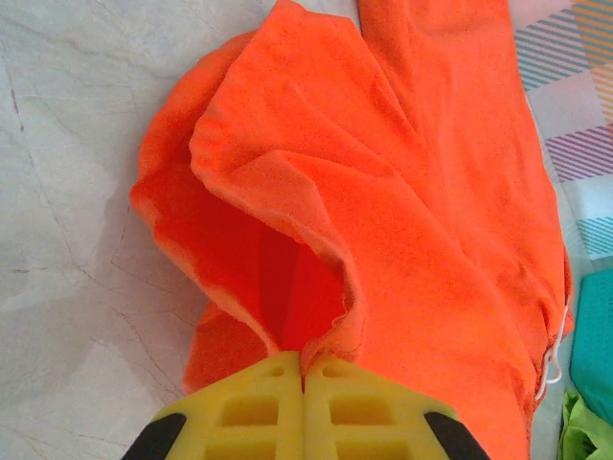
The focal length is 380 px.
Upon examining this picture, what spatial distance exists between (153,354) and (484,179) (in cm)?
36.6

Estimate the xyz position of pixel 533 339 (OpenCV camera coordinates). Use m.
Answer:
(0.270, 0.126, 0.433)

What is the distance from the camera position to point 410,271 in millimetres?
280

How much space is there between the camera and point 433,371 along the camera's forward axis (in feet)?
0.993

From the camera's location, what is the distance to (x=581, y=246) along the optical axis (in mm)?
661

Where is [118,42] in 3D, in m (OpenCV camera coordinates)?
(-0.090, -0.092, 0.183)

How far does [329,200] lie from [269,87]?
0.077m

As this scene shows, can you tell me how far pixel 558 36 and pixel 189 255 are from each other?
550 mm

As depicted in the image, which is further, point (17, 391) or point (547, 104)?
point (547, 104)

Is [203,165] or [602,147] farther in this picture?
[602,147]

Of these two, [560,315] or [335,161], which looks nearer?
[335,161]

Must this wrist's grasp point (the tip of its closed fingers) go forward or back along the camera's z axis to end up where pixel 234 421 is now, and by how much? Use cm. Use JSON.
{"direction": "back", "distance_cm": 2.2}

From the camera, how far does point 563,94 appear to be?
51.9 centimetres

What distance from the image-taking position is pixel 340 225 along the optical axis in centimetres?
24.4

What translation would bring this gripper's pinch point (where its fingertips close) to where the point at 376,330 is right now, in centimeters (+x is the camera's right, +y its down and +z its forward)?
(5.3, 3.5, 17.4)

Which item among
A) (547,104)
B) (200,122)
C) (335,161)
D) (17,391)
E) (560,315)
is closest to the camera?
(17,391)

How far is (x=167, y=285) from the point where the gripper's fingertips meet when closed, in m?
0.118

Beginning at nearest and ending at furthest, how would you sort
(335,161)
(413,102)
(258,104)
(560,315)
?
(258,104) < (335,161) < (413,102) < (560,315)

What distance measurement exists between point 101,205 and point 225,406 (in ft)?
0.450

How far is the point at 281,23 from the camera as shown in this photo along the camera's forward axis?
0.723 ft

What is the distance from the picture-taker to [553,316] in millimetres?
442

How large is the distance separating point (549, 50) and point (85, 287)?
0.594m

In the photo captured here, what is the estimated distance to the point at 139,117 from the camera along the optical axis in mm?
186

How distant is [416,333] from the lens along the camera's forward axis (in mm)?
290

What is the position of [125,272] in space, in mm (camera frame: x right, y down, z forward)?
(-83, 20, 177)

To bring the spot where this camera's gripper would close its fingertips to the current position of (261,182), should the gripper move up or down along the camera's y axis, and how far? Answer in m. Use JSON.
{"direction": "up", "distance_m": 0.059}

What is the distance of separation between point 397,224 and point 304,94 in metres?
0.109
